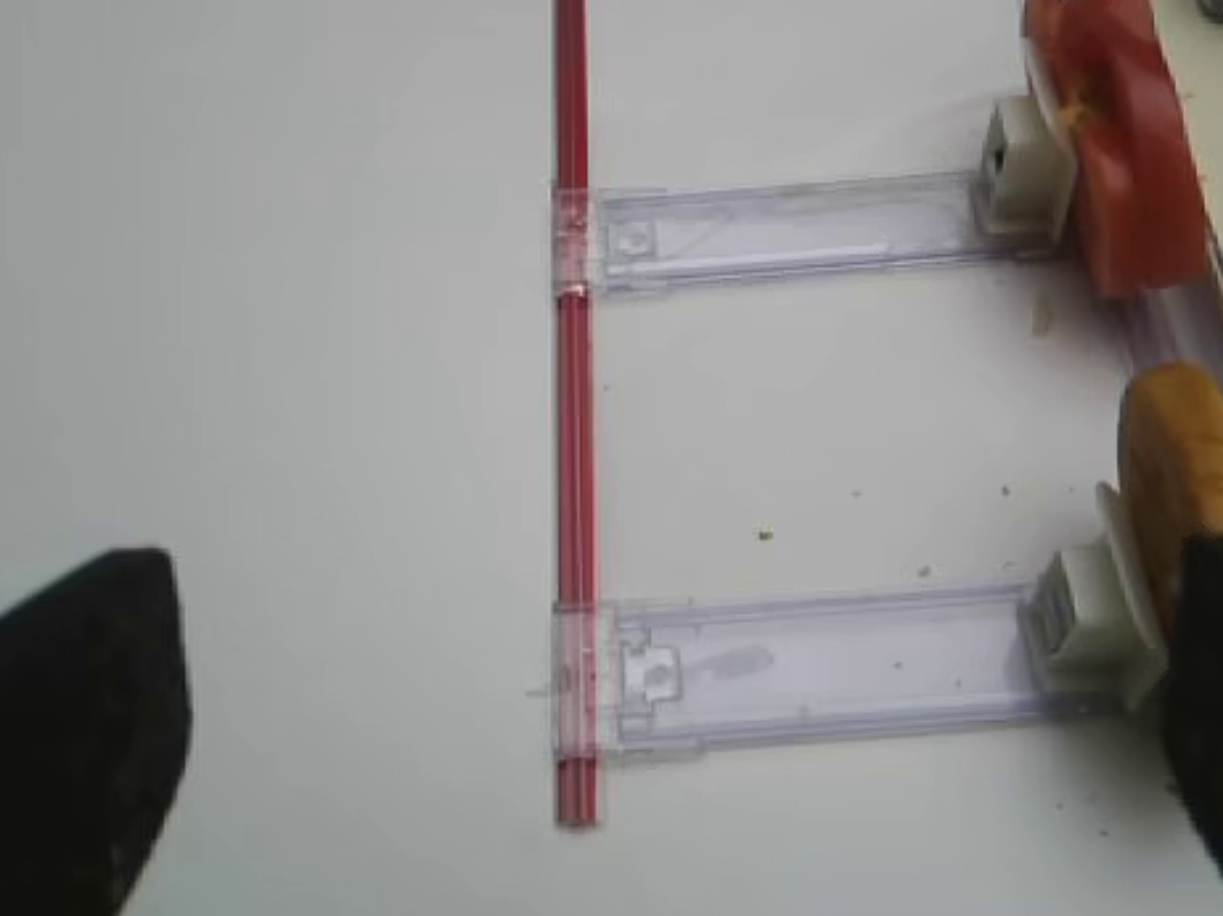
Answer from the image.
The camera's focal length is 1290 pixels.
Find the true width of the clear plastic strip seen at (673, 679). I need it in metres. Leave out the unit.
0.036
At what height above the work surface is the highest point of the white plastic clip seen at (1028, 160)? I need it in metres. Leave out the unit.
0.057
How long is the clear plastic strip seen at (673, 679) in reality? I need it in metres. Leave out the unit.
0.111
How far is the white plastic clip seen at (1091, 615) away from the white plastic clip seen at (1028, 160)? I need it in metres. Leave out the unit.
0.137
